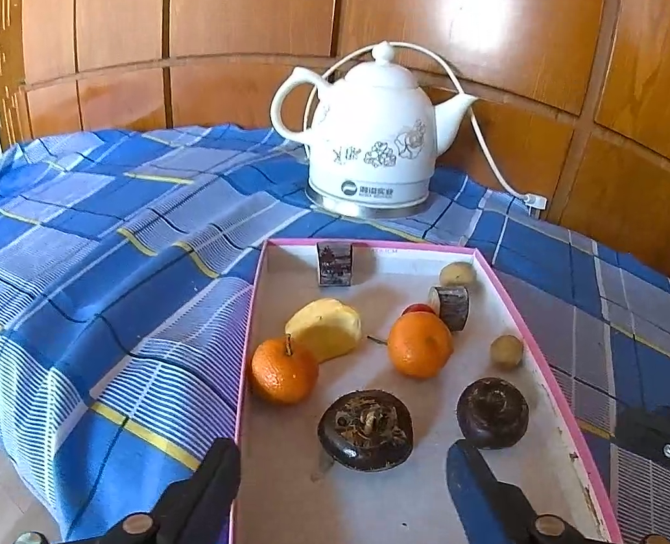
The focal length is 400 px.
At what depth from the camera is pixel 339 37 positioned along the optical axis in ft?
1.834

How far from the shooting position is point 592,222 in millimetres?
514

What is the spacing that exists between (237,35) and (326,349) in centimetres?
63.1

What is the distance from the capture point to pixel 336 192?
1.472ft

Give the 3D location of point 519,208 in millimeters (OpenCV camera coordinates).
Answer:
(268, -101, 537)

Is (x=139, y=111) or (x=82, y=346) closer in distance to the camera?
(x=82, y=346)

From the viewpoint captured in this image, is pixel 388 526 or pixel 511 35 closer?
pixel 388 526

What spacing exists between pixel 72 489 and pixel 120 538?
170mm

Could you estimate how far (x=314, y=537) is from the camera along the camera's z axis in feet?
0.519

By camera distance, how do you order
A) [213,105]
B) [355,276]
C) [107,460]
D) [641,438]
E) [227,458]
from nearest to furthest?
[227,458]
[641,438]
[107,460]
[355,276]
[213,105]

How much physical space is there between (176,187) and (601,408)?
534mm

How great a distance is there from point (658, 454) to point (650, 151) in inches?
20.05

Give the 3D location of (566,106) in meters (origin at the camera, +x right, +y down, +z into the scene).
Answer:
(0.318, -0.248, 0.460)

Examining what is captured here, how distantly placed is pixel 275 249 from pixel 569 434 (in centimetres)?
26.0

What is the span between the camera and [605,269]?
1.406ft

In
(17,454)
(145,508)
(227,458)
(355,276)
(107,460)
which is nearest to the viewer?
(227,458)

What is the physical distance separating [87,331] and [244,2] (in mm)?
625

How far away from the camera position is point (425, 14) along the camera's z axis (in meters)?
0.484

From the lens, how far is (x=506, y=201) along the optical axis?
1.806ft

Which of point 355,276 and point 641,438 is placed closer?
point 641,438

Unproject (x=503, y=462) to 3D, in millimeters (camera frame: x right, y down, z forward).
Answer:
(99, 108, 197)

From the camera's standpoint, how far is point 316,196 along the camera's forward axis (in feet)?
1.553

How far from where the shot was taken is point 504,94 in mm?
499
